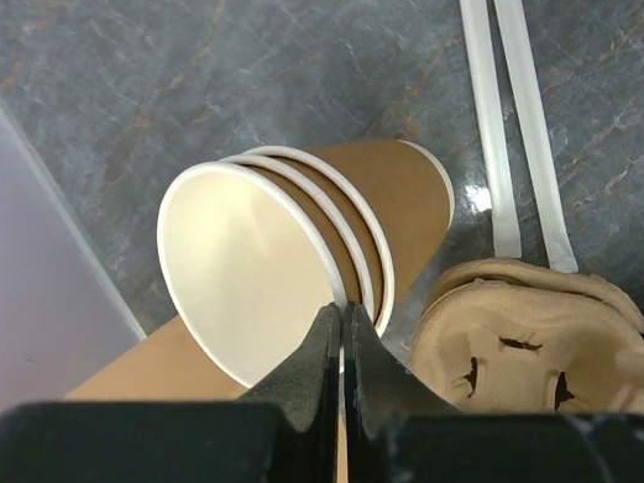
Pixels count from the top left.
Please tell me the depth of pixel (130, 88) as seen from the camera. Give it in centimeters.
32.8cm.
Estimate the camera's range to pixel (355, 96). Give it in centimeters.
27.4cm.
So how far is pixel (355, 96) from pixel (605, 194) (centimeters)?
14.3cm.
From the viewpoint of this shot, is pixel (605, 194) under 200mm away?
No.
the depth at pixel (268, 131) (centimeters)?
30.1cm.
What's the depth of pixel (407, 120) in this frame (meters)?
0.268m.
